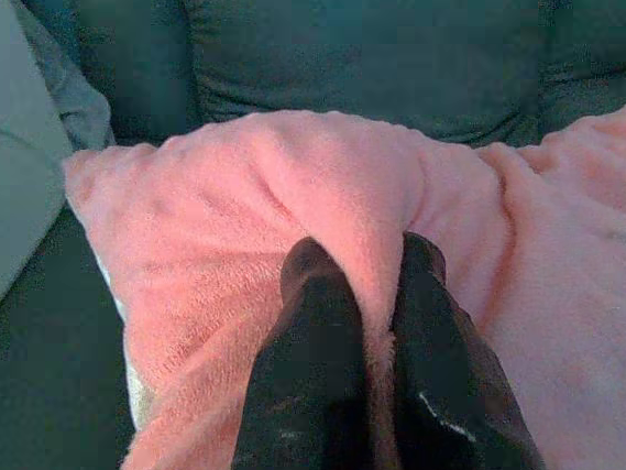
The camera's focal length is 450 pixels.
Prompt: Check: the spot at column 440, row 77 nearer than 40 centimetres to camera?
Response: no

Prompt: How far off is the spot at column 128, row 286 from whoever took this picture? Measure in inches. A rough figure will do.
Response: 5

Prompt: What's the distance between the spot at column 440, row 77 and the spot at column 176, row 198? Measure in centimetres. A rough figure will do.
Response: 53

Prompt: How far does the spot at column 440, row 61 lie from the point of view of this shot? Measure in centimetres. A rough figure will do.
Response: 57

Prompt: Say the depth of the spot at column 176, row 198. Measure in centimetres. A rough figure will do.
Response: 13

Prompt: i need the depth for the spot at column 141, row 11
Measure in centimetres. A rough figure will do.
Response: 58

